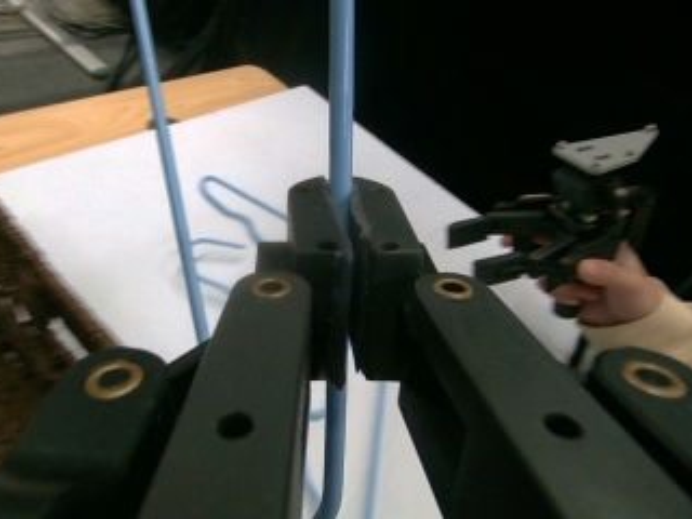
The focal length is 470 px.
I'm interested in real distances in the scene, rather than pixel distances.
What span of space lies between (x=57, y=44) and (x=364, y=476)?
186.0 cm

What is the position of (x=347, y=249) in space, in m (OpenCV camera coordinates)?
(0.000, -0.002, 0.089)

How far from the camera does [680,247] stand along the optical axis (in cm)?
114.7

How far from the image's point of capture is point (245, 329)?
0.07 meters

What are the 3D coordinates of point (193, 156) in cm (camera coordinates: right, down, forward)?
(-16.7, -11.2, 49.7)

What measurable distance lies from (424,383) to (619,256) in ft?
1.29

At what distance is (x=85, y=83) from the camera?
4.974 feet

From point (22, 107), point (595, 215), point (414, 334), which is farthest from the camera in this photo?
point (22, 107)

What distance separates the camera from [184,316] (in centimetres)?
36.2

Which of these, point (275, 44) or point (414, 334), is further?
point (275, 44)

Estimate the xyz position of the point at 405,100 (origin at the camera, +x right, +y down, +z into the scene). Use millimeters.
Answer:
(149, -406, 1211)

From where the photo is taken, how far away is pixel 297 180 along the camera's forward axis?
54.6cm

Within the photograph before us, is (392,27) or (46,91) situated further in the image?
(46,91)

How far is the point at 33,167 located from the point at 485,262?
40.0cm

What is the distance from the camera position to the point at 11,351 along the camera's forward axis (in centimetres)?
28.4

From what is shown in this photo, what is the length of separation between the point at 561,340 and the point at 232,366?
1.800 feet

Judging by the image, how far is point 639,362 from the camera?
6.8cm

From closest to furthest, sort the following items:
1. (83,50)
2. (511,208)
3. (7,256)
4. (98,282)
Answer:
1. (7,256)
2. (98,282)
3. (511,208)
4. (83,50)

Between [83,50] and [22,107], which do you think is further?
[83,50]

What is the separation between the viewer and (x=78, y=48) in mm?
1605

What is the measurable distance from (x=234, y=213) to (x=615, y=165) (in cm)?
33.1

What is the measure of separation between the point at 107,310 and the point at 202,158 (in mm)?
224

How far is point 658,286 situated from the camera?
0.43m
